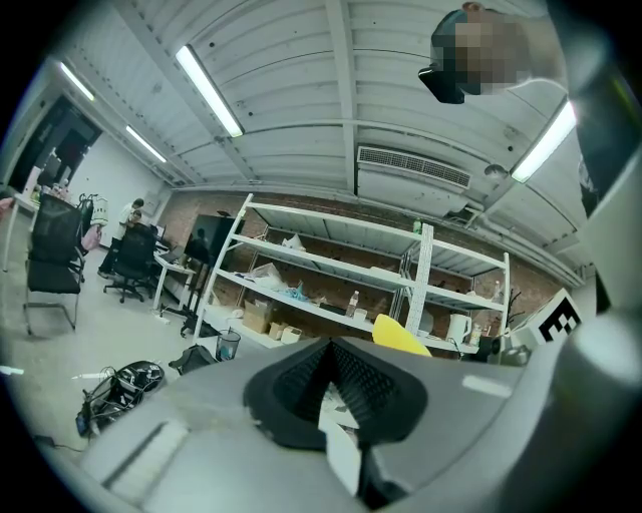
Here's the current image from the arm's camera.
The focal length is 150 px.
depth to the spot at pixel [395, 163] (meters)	1.30
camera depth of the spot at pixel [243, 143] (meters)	1.80
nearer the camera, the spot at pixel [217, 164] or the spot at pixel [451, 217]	spot at pixel [451, 217]
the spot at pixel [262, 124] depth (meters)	1.44
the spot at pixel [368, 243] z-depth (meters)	1.67
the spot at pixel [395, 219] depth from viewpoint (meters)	1.85
